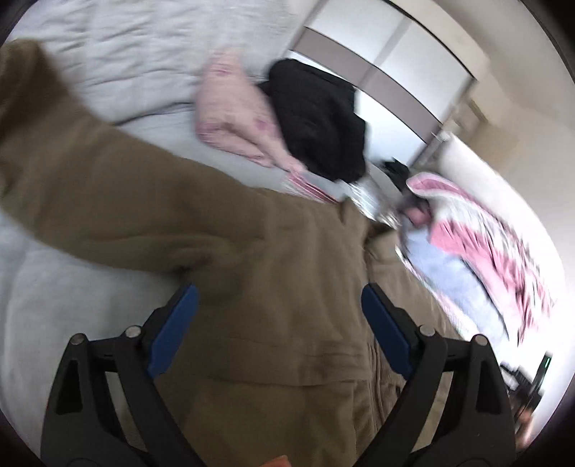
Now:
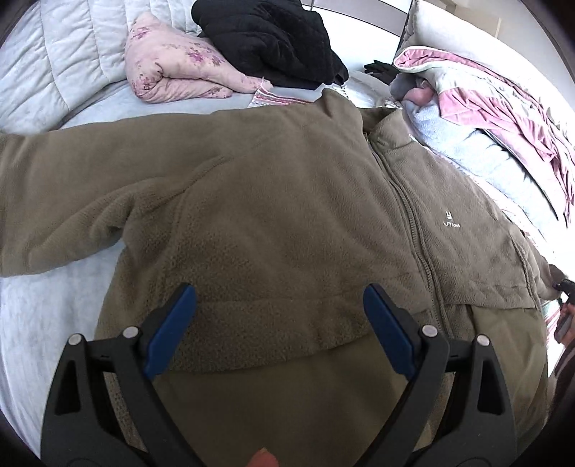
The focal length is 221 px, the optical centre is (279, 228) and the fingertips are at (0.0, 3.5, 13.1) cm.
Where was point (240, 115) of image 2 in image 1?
[280, 202]
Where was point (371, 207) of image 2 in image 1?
[349, 305]
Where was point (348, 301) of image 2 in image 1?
[320, 362]
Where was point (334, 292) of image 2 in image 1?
[314, 354]
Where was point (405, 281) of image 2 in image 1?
[357, 359]
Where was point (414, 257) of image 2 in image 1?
[368, 346]
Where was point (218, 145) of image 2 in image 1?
[259, 222]
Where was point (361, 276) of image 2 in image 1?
[331, 348]
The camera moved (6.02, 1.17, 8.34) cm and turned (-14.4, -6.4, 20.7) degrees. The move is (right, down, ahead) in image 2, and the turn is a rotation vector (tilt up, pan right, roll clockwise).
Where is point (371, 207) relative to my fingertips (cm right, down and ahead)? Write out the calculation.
Match in image 1: (349, 305)
Lens distortion: too large to triangulate
Depth by eye ≈ 20.8 cm
Right of the camera ≈ 9.2 cm
Down from the camera ≈ -2.1 cm
From the fingertips = (right, down, depth) - fingertips = (9.2, -2.1, 20.8) - (0.0, 3.5, 13.1) = (9.2, -5.6, 7.7) cm
Would closing now pinch that exact spot? no
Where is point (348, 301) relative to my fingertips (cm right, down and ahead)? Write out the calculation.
Match in image 1: (320, 362)
Lens distortion: too large to triangulate
Depth by eye ≈ 14.1 cm
Right of the camera ≈ 4.8 cm
Down from the camera ≈ 5.0 cm
From the fingertips = (right, down, depth) - fingertips = (4.8, 5.0, 14.1) - (0.0, 3.5, 13.1) = (4.8, 1.5, 1.0) cm
Would closing now pinch that exact spot? maybe
